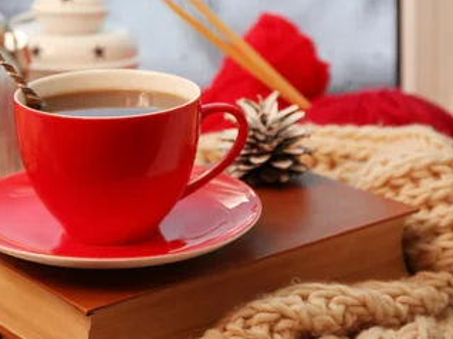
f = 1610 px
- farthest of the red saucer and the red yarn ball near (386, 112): the red yarn ball
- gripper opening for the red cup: 0.09m
